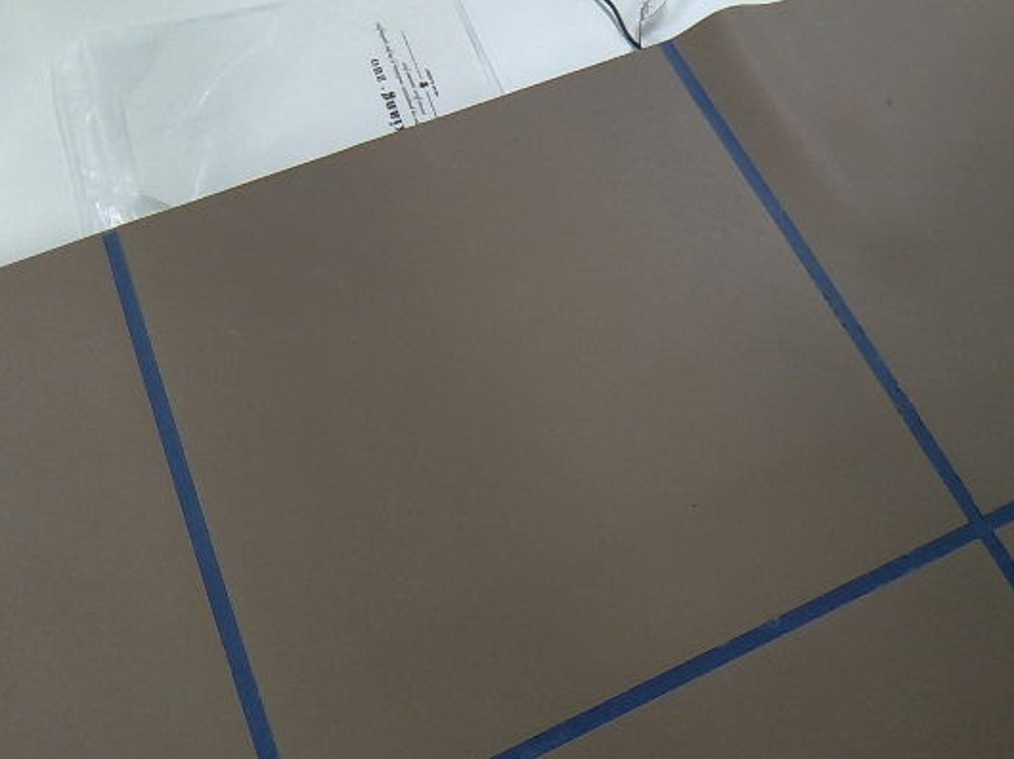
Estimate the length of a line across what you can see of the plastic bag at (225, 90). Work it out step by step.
Physical size ≈ 34.8 cm
Opposite edges: (65, 144), (463, 11)
Apparent size = √((463 − 65)² + (144 − 11)²) = 420 px
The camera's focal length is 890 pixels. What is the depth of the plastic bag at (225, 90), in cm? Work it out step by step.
Depth = focal length × physical size / apparent size = 890 × 34.8 / 420 = 73.7 cm
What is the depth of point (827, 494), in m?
0.511
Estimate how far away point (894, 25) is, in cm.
65.7
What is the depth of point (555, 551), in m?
0.494
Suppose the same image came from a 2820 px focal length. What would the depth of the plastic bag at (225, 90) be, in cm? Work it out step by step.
Depth = focal length × physical size / apparent size = 2820 × 34.8 / 420 = 233.7 cm
